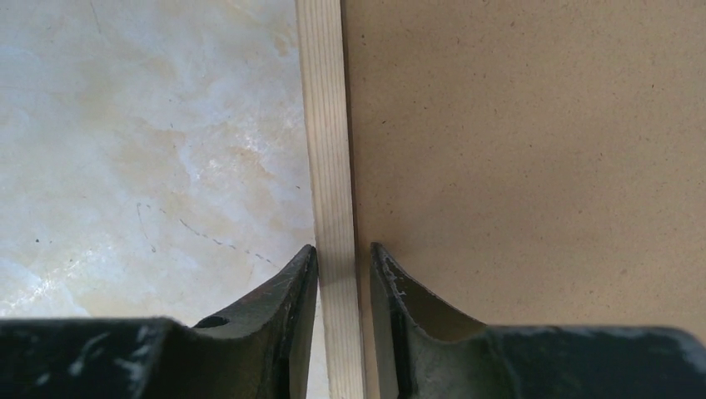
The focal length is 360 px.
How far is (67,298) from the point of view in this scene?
16.5cm

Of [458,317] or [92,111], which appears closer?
[458,317]

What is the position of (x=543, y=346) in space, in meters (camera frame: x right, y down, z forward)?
(0.017, 0.013, 0.032)

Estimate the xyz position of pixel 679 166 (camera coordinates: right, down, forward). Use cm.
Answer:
(13.6, -1.5, 14.8)

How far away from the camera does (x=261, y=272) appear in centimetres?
16.4

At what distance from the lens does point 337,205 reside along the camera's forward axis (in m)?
0.145

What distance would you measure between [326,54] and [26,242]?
15.5cm

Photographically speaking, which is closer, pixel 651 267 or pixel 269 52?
pixel 269 52

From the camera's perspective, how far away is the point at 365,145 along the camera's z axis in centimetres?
14.4

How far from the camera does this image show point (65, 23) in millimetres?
135

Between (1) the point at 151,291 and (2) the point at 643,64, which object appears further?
(1) the point at 151,291

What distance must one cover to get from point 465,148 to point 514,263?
0.057m

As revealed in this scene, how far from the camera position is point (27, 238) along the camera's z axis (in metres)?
0.157

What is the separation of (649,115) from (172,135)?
0.635 ft

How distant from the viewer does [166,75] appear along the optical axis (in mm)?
141

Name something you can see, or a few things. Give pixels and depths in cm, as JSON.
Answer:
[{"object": "plain brown backing board", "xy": [533, 125], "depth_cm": 14.4}]

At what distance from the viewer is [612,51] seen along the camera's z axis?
0.448 feet

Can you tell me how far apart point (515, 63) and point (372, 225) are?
0.085 m
